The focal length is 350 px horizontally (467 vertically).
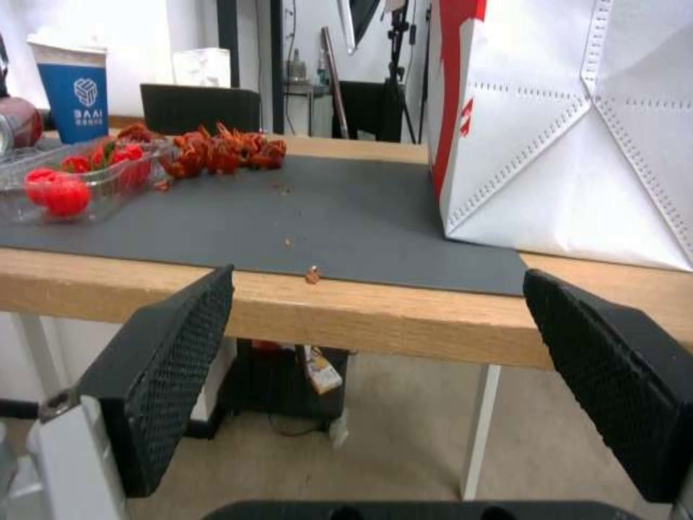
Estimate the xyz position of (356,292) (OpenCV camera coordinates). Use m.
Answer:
(0.006, 0.016, 0.228)

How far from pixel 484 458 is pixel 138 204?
1.146 m

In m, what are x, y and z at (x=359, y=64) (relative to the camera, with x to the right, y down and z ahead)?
(0.096, -1.193, 2.848)

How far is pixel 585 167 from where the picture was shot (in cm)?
27.6

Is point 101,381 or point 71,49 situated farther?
point 71,49

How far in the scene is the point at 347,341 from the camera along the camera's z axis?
21.4 cm

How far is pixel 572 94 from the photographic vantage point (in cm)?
26.5

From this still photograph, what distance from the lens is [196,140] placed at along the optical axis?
49.3cm

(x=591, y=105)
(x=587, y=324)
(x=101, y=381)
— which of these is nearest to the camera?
(x=101, y=381)

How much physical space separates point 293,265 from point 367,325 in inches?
2.82

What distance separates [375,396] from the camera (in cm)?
131.9

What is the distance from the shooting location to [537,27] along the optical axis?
0.255 meters

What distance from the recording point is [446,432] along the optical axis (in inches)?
47.78

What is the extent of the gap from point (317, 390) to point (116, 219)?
1.004 metres

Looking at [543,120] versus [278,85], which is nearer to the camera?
[543,120]

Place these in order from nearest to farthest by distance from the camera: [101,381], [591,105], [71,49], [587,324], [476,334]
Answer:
[101,381] → [587,324] → [476,334] → [591,105] → [71,49]

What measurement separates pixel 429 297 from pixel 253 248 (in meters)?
0.139

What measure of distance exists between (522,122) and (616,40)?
74mm

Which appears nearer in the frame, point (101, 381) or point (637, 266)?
point (101, 381)

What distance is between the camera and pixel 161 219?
1.048ft

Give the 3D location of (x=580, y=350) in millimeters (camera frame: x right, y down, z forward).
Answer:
(63, 19, 95)

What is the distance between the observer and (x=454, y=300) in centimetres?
22.5

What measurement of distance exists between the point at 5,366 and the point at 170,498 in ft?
2.242
